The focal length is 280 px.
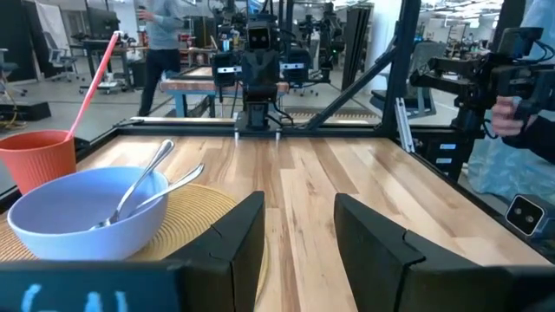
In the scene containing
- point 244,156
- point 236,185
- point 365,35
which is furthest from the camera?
point 365,35

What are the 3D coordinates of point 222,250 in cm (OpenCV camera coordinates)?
(-1.3, 2.0, 6.2)

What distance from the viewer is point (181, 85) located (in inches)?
70.12

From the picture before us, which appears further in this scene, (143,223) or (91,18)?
(91,18)

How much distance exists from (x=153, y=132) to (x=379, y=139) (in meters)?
0.62

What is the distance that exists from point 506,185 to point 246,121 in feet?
7.79

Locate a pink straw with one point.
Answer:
(94, 82)

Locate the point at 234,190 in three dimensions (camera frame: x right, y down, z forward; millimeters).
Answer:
(-78, 55, 493)

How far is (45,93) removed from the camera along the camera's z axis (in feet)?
15.11

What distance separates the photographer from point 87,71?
526.5cm

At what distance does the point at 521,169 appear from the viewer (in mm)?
2054

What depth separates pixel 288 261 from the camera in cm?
34.0

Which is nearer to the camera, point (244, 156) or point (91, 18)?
point (244, 156)

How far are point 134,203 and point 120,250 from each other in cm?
11.2

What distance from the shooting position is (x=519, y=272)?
0.04 meters

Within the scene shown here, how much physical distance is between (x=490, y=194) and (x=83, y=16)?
638.0cm

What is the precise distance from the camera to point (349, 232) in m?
0.09

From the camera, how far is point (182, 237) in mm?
371
